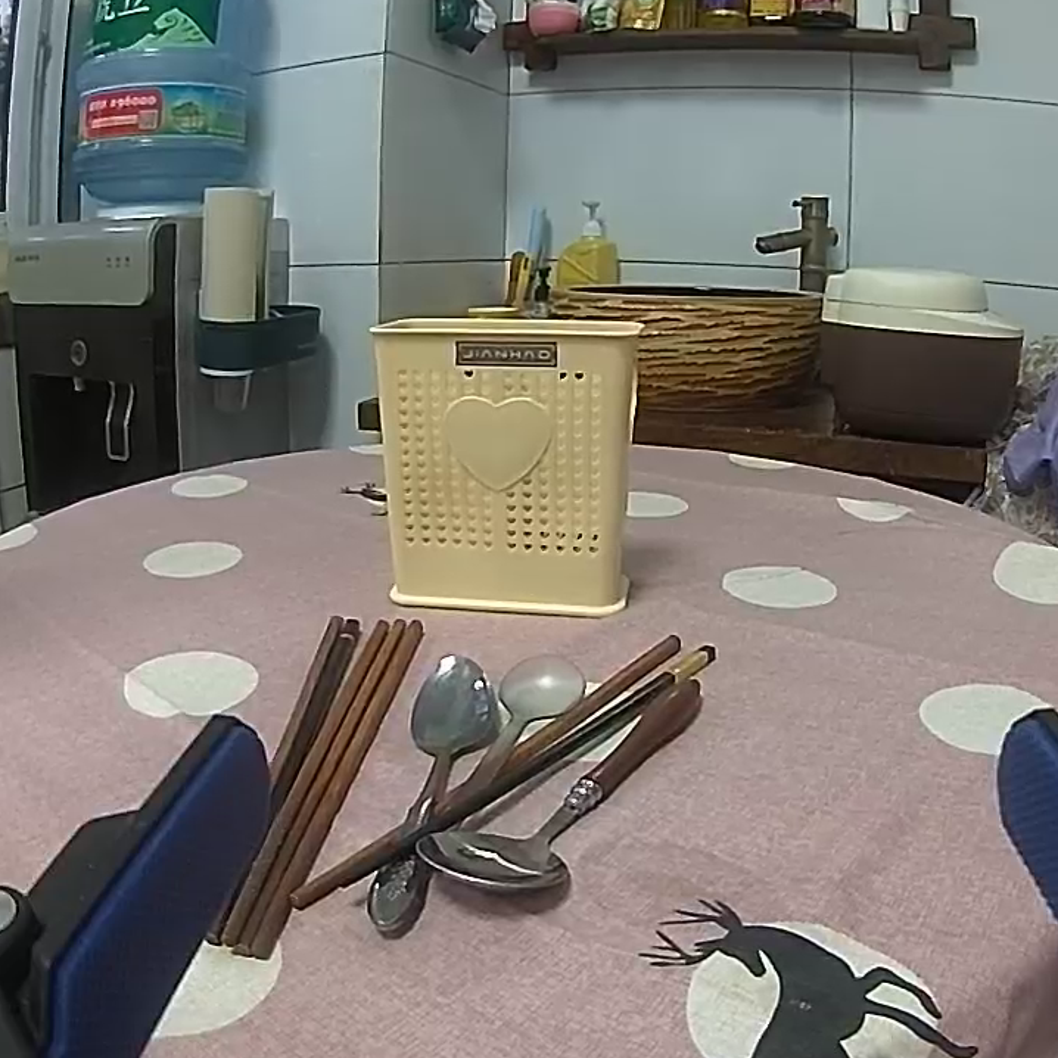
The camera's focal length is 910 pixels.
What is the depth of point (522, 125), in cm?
152.3
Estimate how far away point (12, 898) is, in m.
0.06
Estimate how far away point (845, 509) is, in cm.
70.8
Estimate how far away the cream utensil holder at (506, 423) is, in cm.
50.2
